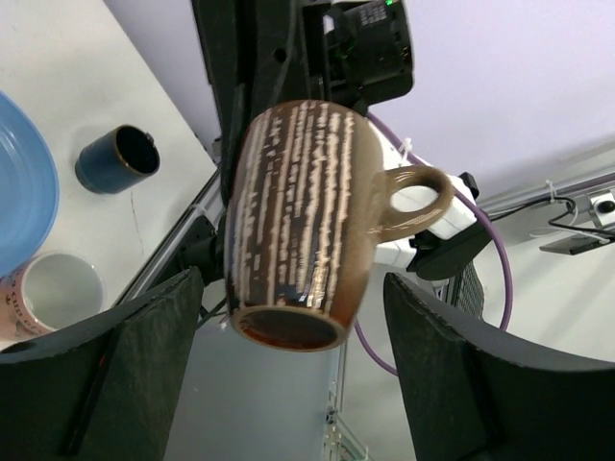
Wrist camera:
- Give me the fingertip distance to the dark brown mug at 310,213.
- 0.035 m.
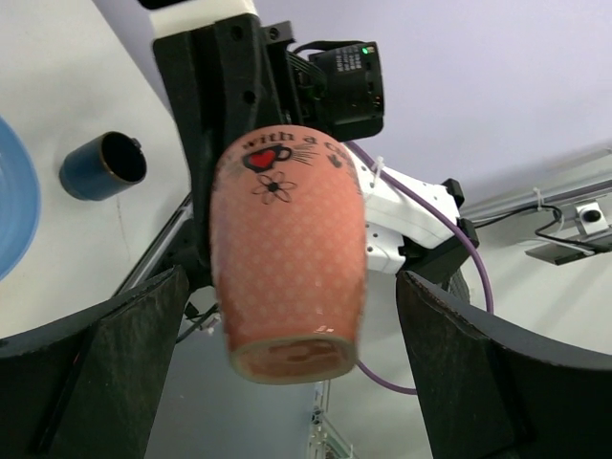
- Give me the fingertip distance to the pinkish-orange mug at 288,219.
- 0.030 m.
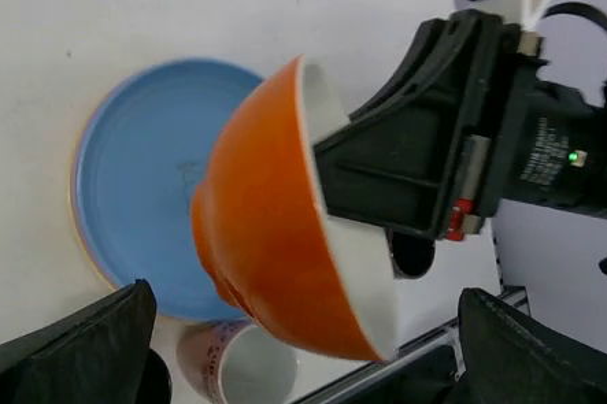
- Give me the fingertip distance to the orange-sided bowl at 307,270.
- 0.011 m.
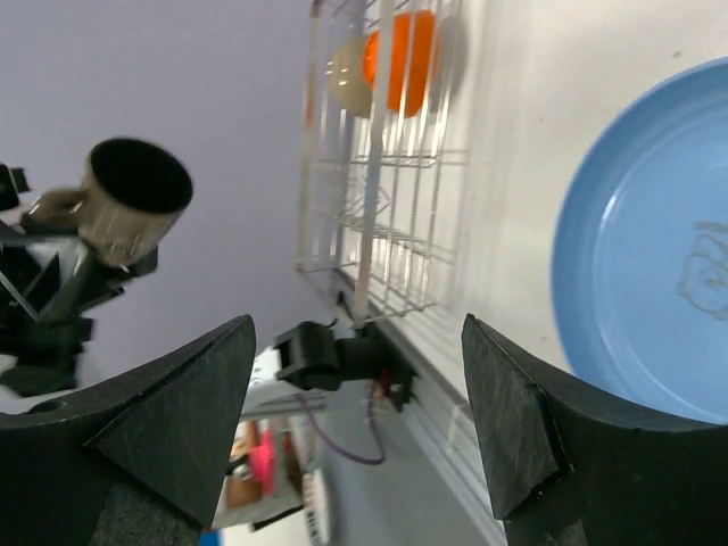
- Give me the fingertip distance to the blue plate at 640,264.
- 0.199 m.
